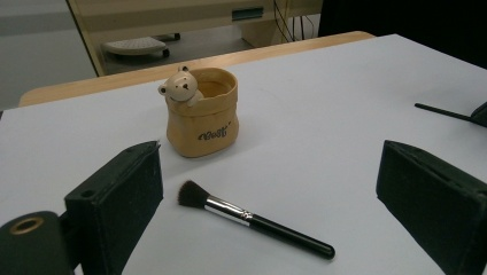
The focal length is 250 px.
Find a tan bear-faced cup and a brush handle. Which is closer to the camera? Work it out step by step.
Tan bear-faced cup: pixel (201, 132), depth ≈ 25.9 cm
Brush handle: pixel (261, 225), depth ≈ 21.6 cm
Depths: 21.6 < 25.9
Closer: brush handle
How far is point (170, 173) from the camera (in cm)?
26.7
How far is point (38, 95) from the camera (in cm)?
40.6
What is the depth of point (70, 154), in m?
0.284
